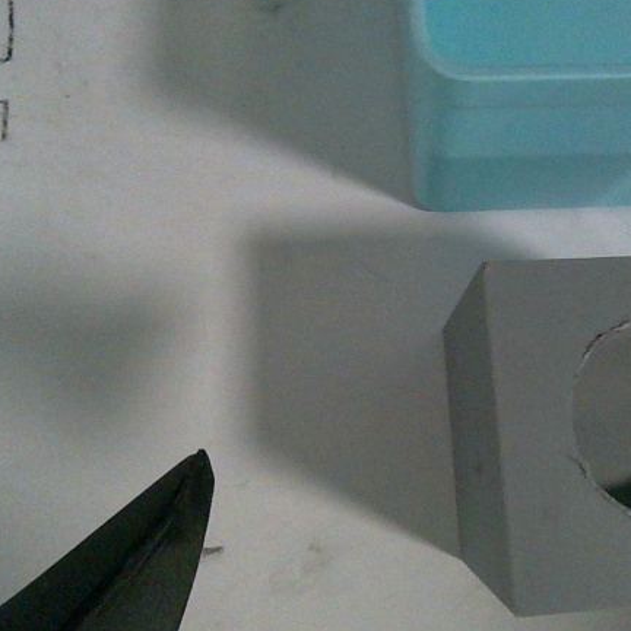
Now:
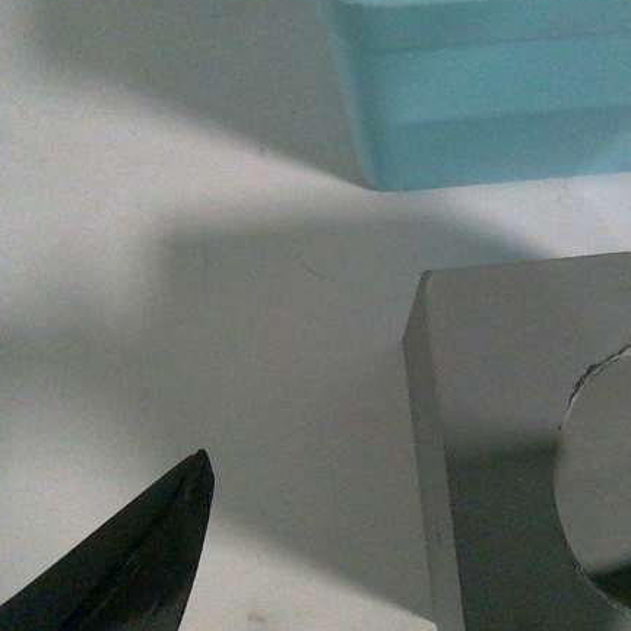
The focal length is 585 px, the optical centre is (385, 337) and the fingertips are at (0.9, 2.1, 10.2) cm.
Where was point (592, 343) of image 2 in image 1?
[600, 319]
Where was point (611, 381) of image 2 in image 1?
[611, 350]
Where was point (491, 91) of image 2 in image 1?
[532, 139]
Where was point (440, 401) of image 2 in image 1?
[492, 355]
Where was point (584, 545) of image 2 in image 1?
[590, 467]
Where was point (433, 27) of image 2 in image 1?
[500, 95]
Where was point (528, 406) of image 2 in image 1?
[553, 361]
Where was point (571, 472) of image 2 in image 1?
[581, 414]
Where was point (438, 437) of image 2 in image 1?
[485, 385]
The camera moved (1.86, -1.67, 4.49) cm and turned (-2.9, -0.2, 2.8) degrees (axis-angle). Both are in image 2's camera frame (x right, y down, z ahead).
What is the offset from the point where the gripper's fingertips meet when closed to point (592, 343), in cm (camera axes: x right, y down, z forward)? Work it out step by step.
In image 1: (600, 319)
Lens distortion: small
With the camera's turn undone = (600, 319) rotated by (2.9, 0.2, -2.8) degrees = (601, 279)
Parallax in y = 279 - 343 = -64 px
Pixels from centre = 279 - 337 = -58 px
Depth = (focal length × move down - pixels from centre × move ahead) / parallax = (585 × (-1.67) - (-58) × 4.49) / (-64) = (-976.95 - (-260.42)) / (-64) = -716.53 / (-64) = 11.2 cm
Right of the camera = (x - centre x) × depth / focal length = (592 - 385) × 11.2 / 585 = 4.0 cm
Down from the camera = (y - centre y) × depth / focal length = (343 - 337) × 11.2 / 585 = 0.1 cm
Offset = (right, down, depth) - fingertips = (4.0, 0.1, 11.2) - (0.9, 2.1, 10.2) = (3.1, -2.0, 1.0) cm
Between the fingers? no
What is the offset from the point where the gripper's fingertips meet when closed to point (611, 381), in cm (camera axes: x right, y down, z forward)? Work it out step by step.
In image 1: (611, 350)
Lens distortion: small
With the camera's turn undone = (611, 350) rotated by (2.9, 0.2, -2.8) degrees = (613, 309)
Parallax in y = 309 - 381 = -72 px
Pixels from centre = 309 - 337 = -28 px
Depth = (focal length × move down - pixels from centre × move ahead) / parallax = (585 × (-1.67) - (-28) × 4.49) / (-72) = (-976.95 - (-125.72)) / (-72) = -851.23 / (-72) = 11.8 cm
Right of the camera = (x - centre x) × depth / focal length = (611 - 385) × 11.8 / 585 = 4.6 cm
Down from the camera = (y - centre y) × depth / focal length = (381 - 337) × 11.8 / 585 = 0.9 cm
Offset = (right, down, depth) - fingertips = (4.6, 0.9, 11.8) - (0.9, 2.1, 10.2) = (3.7, -1.2, 1.6) cm
Between the fingers? no
